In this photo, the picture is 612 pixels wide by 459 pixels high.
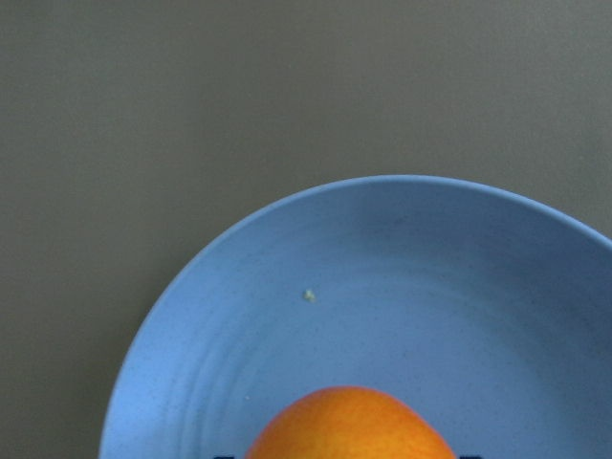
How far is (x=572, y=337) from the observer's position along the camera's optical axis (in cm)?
16.2

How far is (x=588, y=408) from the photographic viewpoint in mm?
159

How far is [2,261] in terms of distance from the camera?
25.1cm

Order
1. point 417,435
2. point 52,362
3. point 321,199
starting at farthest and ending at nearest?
1. point 52,362
2. point 321,199
3. point 417,435

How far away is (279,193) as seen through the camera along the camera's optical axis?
0.695 feet

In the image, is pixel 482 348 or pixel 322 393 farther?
pixel 482 348

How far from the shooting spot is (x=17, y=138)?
26.5 cm

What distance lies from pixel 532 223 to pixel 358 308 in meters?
0.07

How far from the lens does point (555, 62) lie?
18.7 centimetres

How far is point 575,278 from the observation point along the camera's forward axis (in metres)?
0.16

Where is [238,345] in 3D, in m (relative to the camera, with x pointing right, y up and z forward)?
(-0.029, -0.050, 0.189)

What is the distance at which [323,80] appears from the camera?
0.22 meters

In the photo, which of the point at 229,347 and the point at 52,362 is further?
the point at 52,362

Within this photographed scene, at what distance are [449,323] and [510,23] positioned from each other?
13.4 cm

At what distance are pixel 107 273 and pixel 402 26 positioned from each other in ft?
0.63

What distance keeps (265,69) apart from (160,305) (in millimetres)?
129

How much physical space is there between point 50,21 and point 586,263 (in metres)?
0.32

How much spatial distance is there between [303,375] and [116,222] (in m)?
0.13

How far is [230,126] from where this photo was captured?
22.6 cm

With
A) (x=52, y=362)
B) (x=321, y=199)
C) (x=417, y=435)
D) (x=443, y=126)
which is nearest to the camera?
(x=417, y=435)

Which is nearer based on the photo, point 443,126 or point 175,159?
point 443,126

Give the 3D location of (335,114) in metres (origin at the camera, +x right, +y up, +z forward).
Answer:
(0.013, 0.054, 0.211)

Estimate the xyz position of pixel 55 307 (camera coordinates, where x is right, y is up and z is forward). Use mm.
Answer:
(-134, -42, 235)
